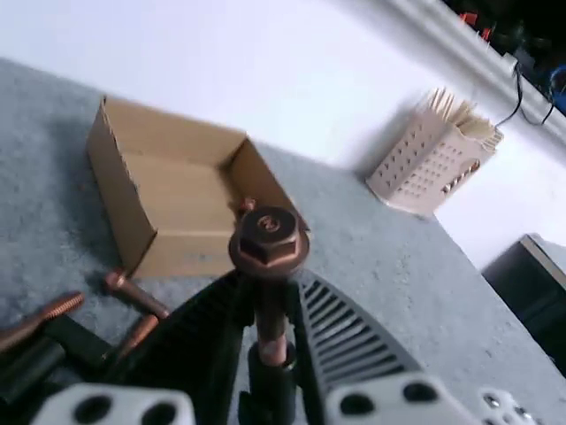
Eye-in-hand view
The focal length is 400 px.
What's the range from the camera to the surface at (430,77) (cm)?
60.2 centimeters
Depth to the surface at (224,40), please. Give it in cm.
45.1 centimeters
Which sits in front relative to the camera, the surface at (45,394) or the surface at (203,320)?
the surface at (203,320)
How far back from the lens is the surface at (20,383) (cm)?
18.0 centimeters
Quick one: depth of the surface at (281,78) (cm)?
51.1 centimeters
What depth does the camera see the surface at (223,87) at (cm)?
49.0 centimeters
